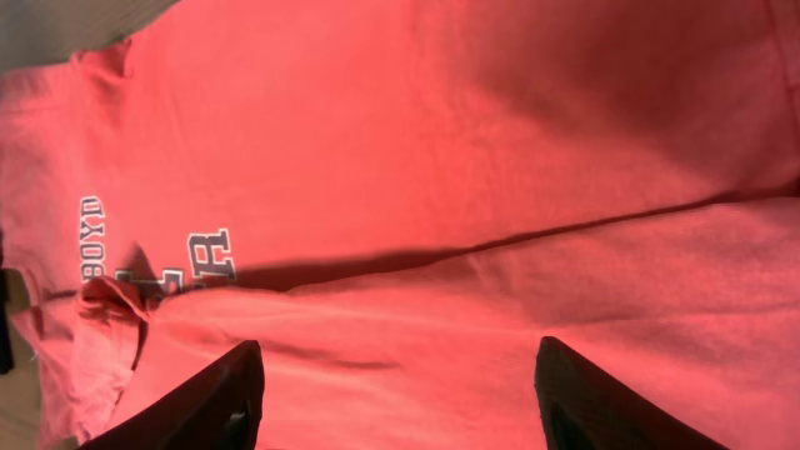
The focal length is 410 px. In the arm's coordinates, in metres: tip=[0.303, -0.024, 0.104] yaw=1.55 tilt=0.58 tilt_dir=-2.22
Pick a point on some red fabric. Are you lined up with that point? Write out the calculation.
Red fabric: at (436, 163)
Going straight down, the gripper lands at: (508, 274)
Error right in the image ≈ -0.037 m
Error up in the image ≈ 0.054 m
Image right, in the arm's axes = (cos(yaw), sin(yaw)) = (cos(1.55), sin(1.55)) = (0.021, 1.000)
Image up, in the arm's axes = (-sin(yaw), cos(yaw)) = (-1.000, 0.021)
Move = error right × image right + error up × image up = -0.037 × (0.021, 1.000) + 0.054 × (-1.000, 0.021) = (-0.055, -0.036) m
New position = tip + move = (0.303, -0.024) + (-0.055, -0.036) = (0.248, -0.060) m
Distance to move = √((-0.055)² + (-0.036)²) = 0.066 m
Lined up (within 0.02 m)? 0.066 ≥ 0.02, so no
